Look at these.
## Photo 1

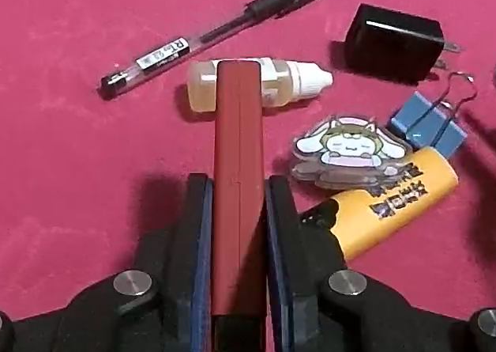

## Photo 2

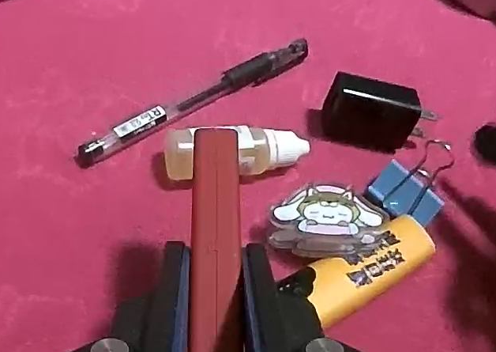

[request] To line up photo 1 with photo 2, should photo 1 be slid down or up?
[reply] Down.
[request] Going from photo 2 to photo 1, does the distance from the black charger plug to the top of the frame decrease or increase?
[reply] Decrease.
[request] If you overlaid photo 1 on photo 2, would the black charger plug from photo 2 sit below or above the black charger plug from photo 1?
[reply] Below.
